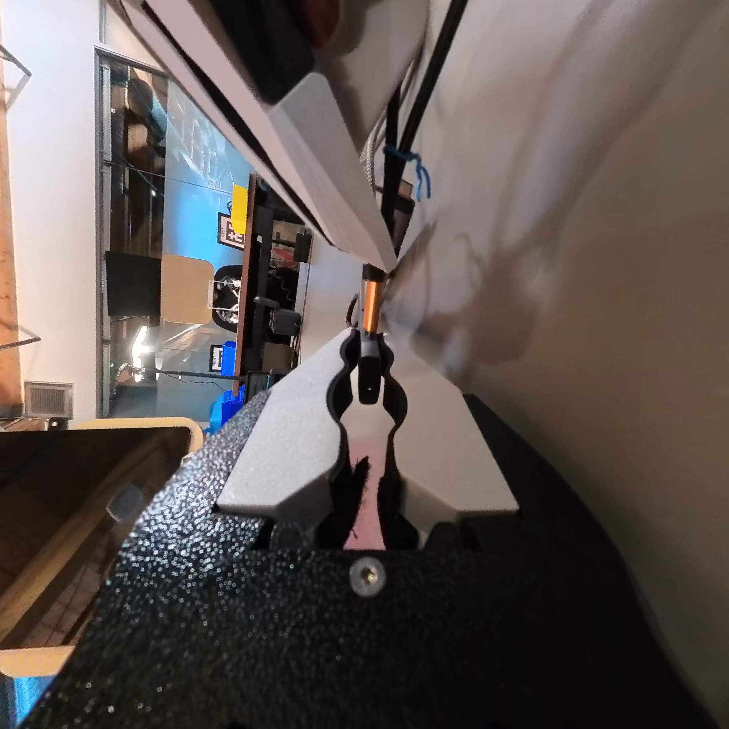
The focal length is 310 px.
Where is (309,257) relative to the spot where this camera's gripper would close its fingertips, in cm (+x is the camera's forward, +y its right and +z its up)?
(42.5, -10.4, 18.7)

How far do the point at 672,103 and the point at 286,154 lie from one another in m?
0.085

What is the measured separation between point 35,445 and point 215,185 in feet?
12.474

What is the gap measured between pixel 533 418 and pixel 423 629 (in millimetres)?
64

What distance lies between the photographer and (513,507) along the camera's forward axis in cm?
6.4

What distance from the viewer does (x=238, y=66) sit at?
0.061 metres

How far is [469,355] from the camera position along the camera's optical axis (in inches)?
4.62

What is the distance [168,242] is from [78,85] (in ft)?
4.747

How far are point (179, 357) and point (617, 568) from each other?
4.340 m

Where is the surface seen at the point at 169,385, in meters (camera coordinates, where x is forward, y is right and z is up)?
(3.743, -2.390, -0.253)

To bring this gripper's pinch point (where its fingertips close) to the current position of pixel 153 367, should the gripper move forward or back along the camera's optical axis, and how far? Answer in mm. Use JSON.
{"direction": "forward", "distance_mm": 1453}

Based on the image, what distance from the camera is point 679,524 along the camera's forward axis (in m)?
0.057

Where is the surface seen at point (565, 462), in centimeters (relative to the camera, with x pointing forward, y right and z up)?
(7.8, 5.1, -2.5)

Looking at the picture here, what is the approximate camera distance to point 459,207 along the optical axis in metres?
0.132

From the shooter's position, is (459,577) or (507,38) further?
(507,38)

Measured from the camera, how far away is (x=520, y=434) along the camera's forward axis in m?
0.092

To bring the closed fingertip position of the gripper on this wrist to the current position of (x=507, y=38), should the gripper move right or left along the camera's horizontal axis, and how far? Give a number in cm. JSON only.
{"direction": "right", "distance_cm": 5.3}

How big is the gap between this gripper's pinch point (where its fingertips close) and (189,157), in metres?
4.300

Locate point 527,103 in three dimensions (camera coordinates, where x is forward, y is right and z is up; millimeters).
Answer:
(101, 54, 87)

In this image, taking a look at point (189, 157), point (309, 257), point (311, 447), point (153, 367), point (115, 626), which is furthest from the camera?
point (189, 157)

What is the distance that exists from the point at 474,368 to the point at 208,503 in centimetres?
9.3

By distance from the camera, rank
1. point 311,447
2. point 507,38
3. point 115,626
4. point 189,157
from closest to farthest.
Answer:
point 115,626
point 311,447
point 507,38
point 189,157

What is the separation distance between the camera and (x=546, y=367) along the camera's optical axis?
3.38 inches

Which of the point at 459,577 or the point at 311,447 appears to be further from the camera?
the point at 311,447

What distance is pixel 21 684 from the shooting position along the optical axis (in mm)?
3072

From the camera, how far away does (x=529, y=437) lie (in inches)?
3.50

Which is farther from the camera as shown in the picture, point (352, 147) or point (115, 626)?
point (352, 147)
